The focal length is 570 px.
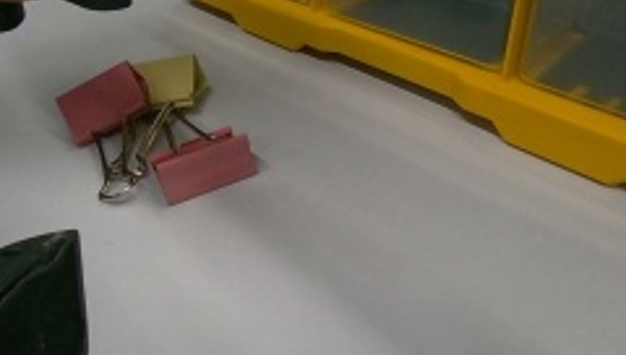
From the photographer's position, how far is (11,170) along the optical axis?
0.27 meters

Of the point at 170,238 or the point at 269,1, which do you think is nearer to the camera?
the point at 170,238

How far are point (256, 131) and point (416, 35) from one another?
0.304 ft

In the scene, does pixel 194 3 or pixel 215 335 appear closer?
pixel 215 335

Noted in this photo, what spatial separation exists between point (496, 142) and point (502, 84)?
2.6 cm

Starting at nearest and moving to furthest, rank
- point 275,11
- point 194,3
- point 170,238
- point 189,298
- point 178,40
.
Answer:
point 189,298 → point 170,238 → point 275,11 → point 178,40 → point 194,3

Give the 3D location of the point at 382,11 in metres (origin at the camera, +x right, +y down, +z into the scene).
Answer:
(0.035, -0.085, 0.296)

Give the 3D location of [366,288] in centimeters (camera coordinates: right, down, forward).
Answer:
(1.9, 4.0, 20.4)

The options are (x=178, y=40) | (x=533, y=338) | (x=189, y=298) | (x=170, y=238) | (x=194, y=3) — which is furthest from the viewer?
(x=194, y=3)

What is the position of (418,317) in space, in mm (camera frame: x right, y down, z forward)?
(36, 48, 193)

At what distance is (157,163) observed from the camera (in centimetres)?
24.4

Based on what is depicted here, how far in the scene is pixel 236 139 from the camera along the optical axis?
0.811 feet

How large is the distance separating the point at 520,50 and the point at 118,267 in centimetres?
19.2

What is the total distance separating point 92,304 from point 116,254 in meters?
0.03

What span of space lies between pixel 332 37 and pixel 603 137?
0.15 meters

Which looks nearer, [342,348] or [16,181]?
[342,348]

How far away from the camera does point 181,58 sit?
296mm

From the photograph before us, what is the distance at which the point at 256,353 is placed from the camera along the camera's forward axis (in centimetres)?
18.6

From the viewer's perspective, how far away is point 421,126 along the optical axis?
279 millimetres

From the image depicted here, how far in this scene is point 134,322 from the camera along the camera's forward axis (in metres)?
0.20

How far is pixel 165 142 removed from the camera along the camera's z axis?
280 millimetres

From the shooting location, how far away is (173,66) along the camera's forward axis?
11.63 inches
